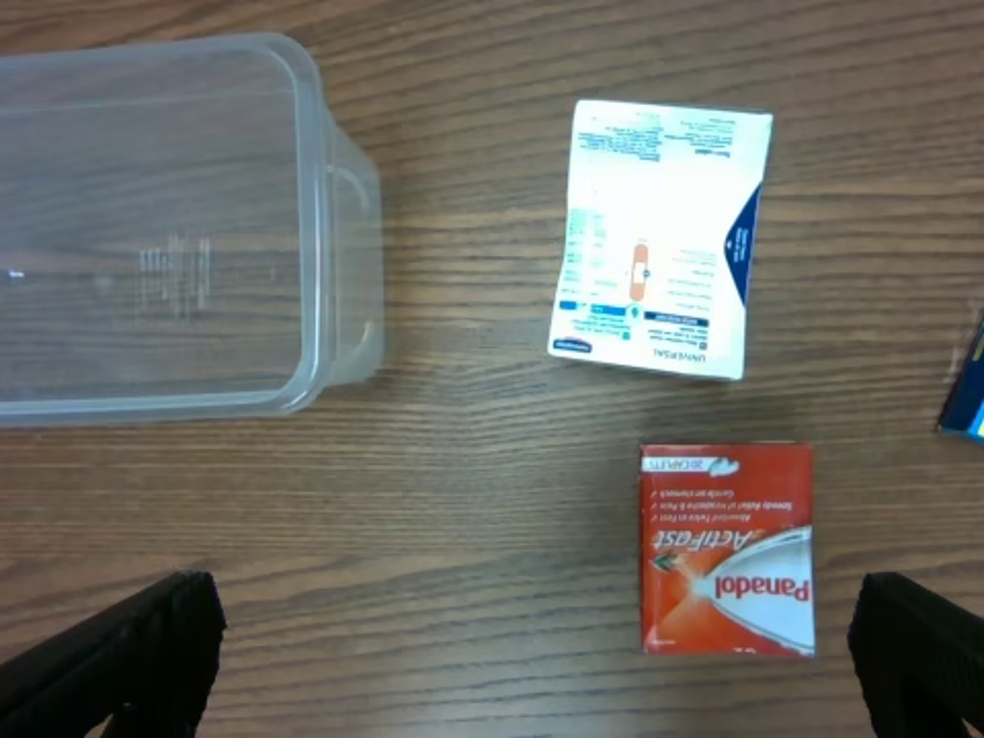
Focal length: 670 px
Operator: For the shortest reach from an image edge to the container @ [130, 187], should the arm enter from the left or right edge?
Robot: Left
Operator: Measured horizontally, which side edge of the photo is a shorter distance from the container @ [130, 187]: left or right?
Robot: Left
